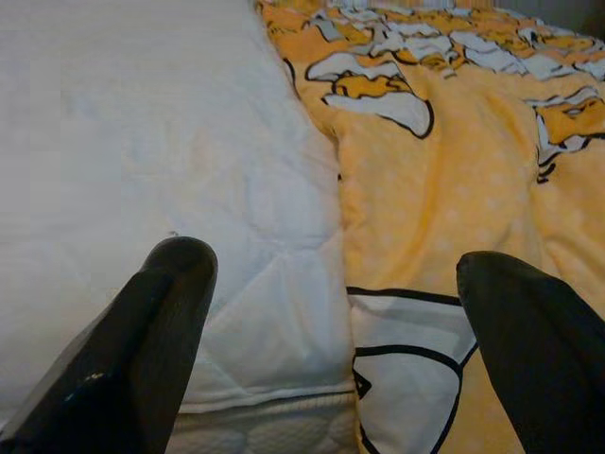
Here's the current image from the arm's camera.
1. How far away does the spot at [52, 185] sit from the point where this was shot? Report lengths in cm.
approximately 29.6 centimeters
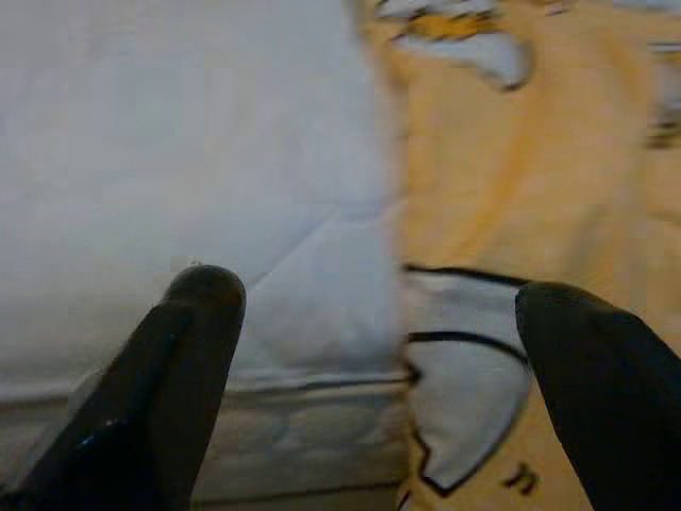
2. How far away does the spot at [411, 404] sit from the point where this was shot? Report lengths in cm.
approximately 27.3 centimeters
